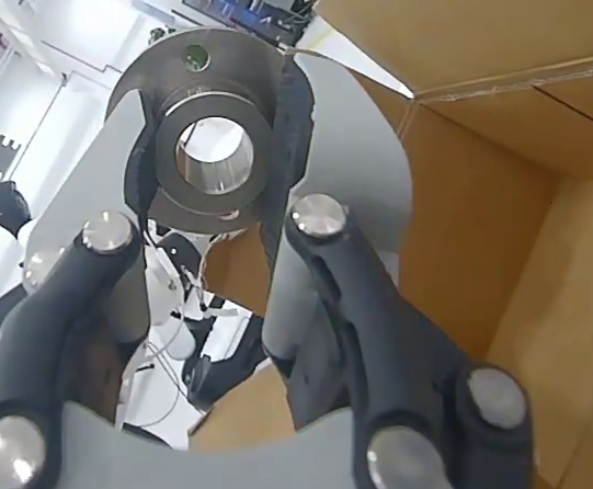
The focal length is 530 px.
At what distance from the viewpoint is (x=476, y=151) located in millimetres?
482

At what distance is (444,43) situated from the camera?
339mm

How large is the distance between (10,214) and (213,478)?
2.575m

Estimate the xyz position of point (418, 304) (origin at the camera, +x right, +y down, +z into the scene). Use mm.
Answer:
(101, 50, 497)

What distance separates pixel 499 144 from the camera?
482 millimetres

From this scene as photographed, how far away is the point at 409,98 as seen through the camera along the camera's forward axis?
463 millimetres

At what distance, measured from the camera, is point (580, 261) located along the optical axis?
0.455 meters

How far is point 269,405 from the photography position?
43.1 cm

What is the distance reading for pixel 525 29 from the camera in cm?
27.4

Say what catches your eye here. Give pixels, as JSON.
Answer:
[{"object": "metal flanged ring", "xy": [207, 144]}]

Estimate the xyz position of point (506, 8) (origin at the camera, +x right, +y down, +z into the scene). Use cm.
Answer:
(11.0, -12.0, 26.7)

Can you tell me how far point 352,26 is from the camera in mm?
400

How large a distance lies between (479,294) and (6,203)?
2.313m
